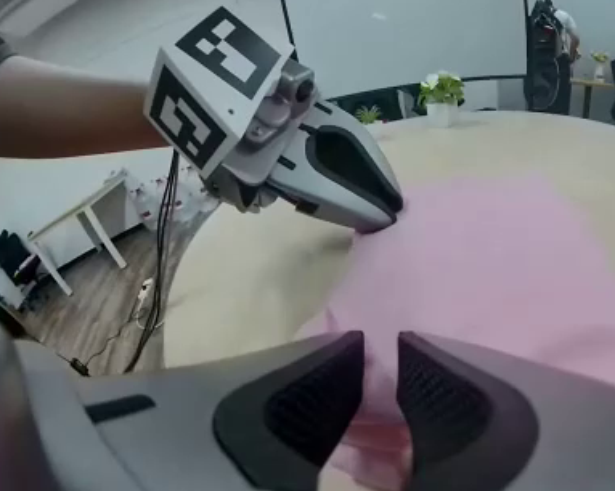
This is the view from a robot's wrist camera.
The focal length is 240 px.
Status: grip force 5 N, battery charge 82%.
Depth reading at the plant at 437,93 in cm? Tell me briefly.
Roughly 46.0 cm from the viewpoint.

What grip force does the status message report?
5 N

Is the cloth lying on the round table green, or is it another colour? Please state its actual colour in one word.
Pink

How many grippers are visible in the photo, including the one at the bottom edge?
Two grippers

Compute the norm of the vector from the spot at pixel 477,66 to the plant at 437,93. Give it in cm. Tell me briefly.
That's roughly 74.0 cm.

The spot at pixel 177,288 vs the spot at pixel 241,142: is the first one farther from the camera?
Yes.

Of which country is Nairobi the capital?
Kenya

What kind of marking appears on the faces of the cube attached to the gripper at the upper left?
Black-and-white square marker patterns

